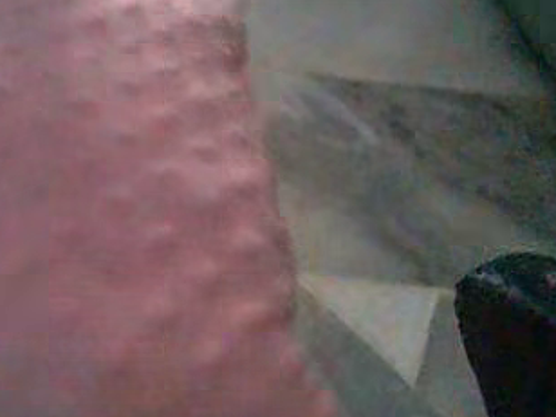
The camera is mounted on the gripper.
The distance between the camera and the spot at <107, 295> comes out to 204 mm.
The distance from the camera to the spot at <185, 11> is 313 mm.
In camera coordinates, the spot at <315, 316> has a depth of 675 mm.
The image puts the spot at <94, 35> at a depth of 279 mm.
